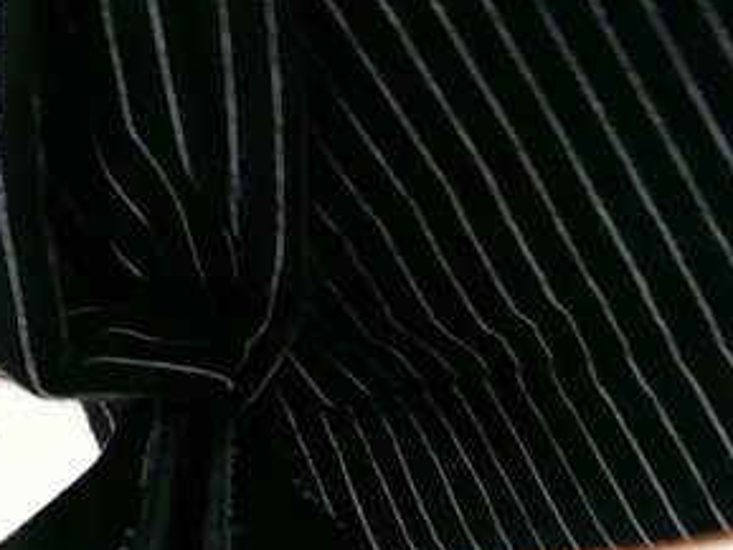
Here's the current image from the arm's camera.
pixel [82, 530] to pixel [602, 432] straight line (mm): 79
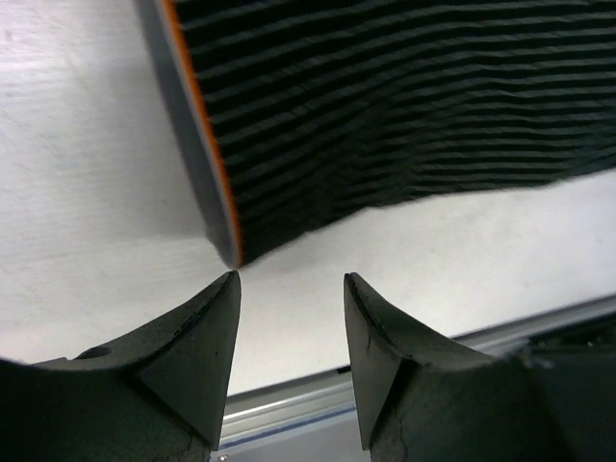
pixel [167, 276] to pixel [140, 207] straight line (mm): 41
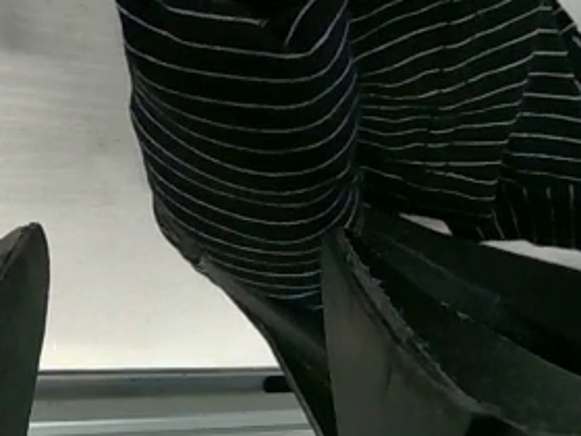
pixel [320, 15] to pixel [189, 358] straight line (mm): 177
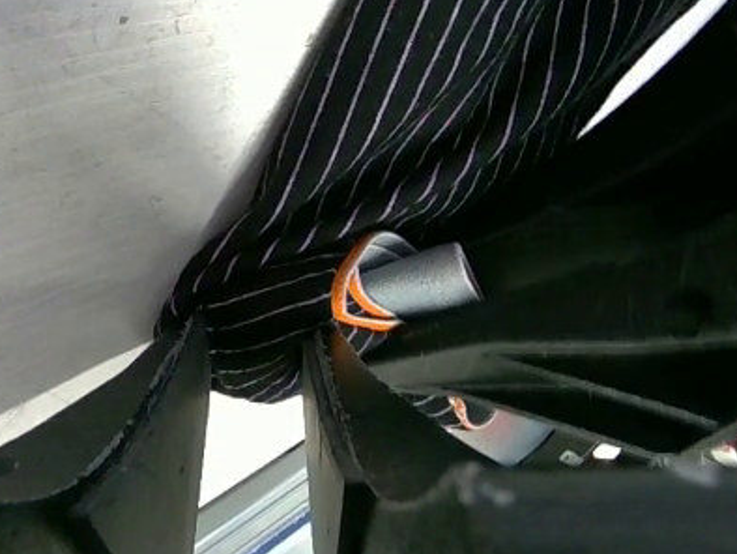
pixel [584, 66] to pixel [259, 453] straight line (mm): 160
